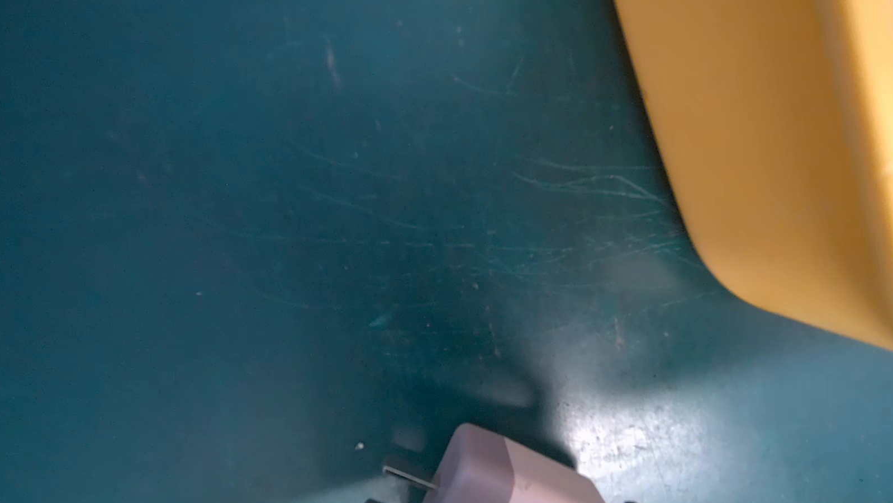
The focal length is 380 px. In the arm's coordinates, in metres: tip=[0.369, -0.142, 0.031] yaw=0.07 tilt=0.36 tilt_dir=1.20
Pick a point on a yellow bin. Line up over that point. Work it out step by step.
Yellow bin: at (880, 241)
Going straight down, the gripper lands at: (500, 502)
Offset right in the image: about 0.041 m
Offset up in the image: about 0.062 m
Image right, in the arm's axes = (cos(yaw), sin(yaw)) = (cos(0.07), sin(0.07)) = (0.998, 0.070)
Image up, in the arm's axes = (-sin(yaw), cos(yaw)) = (-0.070, 0.998)
Move = offset right * image right + offset up * image up = 0.041 * (0.998, 0.070) + 0.062 * (-0.070, 0.998) = (0.037, 0.065) m
New position = tip + move = (0.369, -0.142) + (0.037, 0.065) = (0.406, -0.077) m
Length of the move = sqrt(0.037^2 + 0.065^2) = 0.075 m
Lined up before the move (within 0.02 m)? 0.075 >= 0.02, so no
